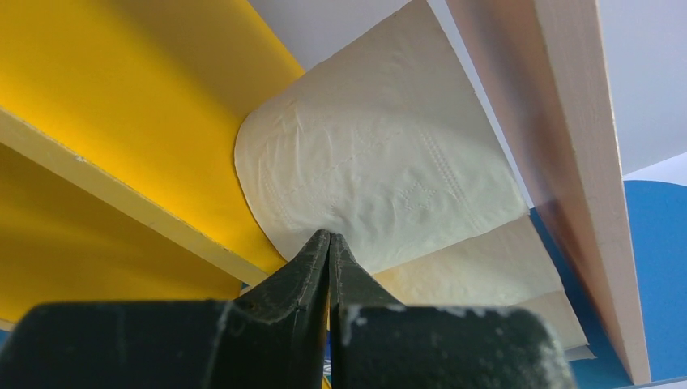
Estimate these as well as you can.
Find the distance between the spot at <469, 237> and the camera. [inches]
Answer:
roughly 5.9 inches
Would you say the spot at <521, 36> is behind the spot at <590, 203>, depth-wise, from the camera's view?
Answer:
no
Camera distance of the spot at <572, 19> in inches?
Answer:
roughly 3.0 inches
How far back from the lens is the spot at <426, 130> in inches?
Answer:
roughly 5.1 inches
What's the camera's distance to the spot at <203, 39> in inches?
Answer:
roughly 7.0 inches
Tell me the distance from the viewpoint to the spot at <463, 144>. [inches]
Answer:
roughly 5.0 inches
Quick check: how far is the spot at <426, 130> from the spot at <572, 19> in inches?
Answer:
roughly 2.3 inches
